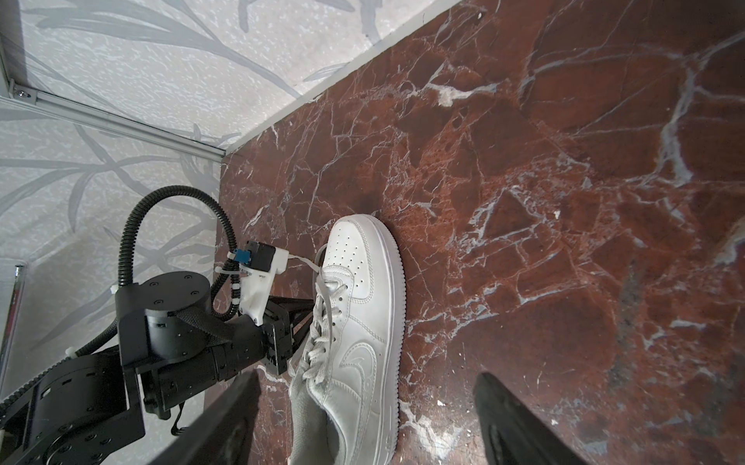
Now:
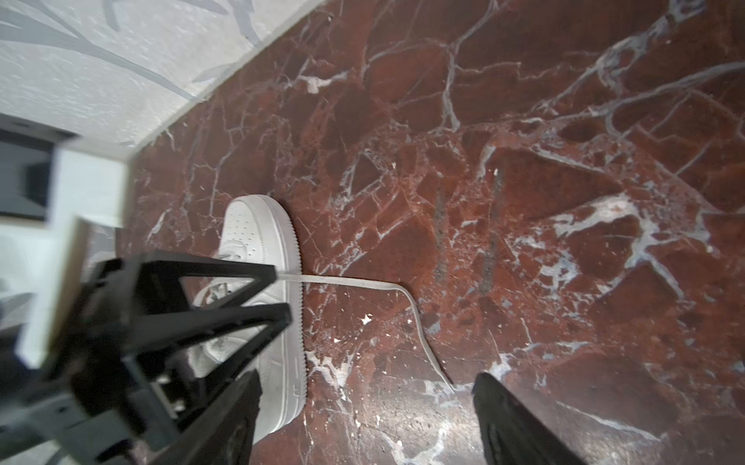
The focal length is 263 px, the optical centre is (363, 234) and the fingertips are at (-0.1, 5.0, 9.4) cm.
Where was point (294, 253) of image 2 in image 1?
[401, 289]
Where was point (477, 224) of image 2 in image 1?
[704, 331]
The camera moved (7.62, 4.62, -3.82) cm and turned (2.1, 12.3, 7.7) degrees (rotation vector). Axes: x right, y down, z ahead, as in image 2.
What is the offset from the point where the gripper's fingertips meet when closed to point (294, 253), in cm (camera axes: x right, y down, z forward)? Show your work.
In image 1: (401, 289)
Lens distortion: small
With the camera's turn undone = (401, 289) rotated by (-2.1, -12.3, -7.7) degrees = (352, 297)
Disparity in x = 352 - 294 = 58 px
Pixels from centre = 352 - 363 = -11 px
Depth = (focal length * move right - pixels from centre * move ahead) / disparity = (263 * 7.62 - (-11) * (-3.82)) / 58 = (2004.06 - 42.02) / 58 = 1962.04 / 58 = 33.8 cm
Right of the camera ~ -8.8 cm
Down from the camera ~ 2.3 cm
From the fingertips = (right, down, depth) - fingertips = (-8.8, 2.3, 33.8) - (-0.1, 5.0, 9.4) = (-8.7, -2.7, 24.4) cm
Between the fingers? no
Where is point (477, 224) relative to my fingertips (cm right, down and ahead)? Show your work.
In image 1: (704, 331)
Lens distortion: small
With the camera's turn undone = (704, 331) rotated by (-2.1, -12.3, -7.7) degrees = (594, 286)
Disparity in x = 594 - 477 = 117 px
Pixels from centre = 594 - 363 = 231 px
Depth = (focal length * move right - pixels from centre * move ahead) / disparity = (263 * 7.62 - 231 * (-3.82)) / 117 = (2004.06 - (-882.42)) / 117 = 2886.48 / 117 = 24.7 cm
Right of the camera = (x - centre x) * depth / focal length = (477 - 363) * 24.7 / 263 = 10.7 cm
Down from the camera = (y - centre y) * depth / focal length = (224 - 234) * 24.7 / 263 = -0.9 cm
From the fingertips = (right, down, depth) - fingertips = (10.7, -0.9, 24.7) - (-0.1, 5.0, 9.4) = (10.8, -5.9, 15.3) cm
Between the fingers? no
